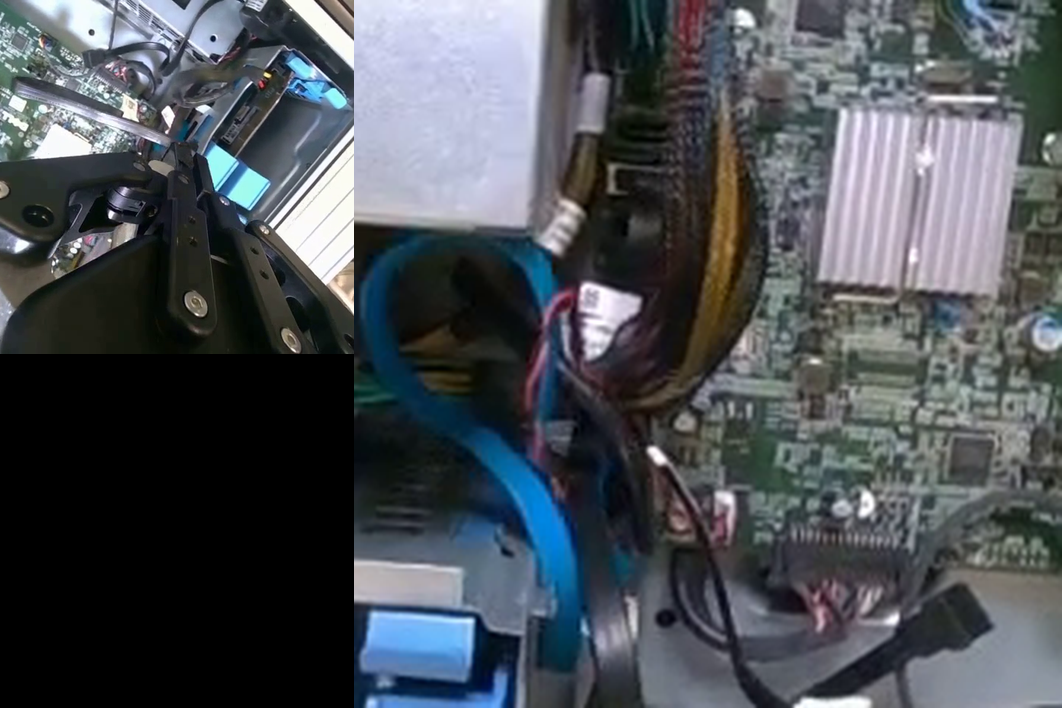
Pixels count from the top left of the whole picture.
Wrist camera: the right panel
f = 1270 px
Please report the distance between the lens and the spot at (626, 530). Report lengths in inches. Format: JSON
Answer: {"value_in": 9.8}
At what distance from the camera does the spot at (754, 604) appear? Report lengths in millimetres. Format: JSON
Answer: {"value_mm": 331}
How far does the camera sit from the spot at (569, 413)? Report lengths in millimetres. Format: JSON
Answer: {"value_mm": 241}
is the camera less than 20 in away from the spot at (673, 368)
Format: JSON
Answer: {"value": true}
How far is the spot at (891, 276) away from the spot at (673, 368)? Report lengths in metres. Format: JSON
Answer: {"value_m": 0.080}
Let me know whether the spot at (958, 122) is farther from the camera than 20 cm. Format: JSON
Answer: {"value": true}
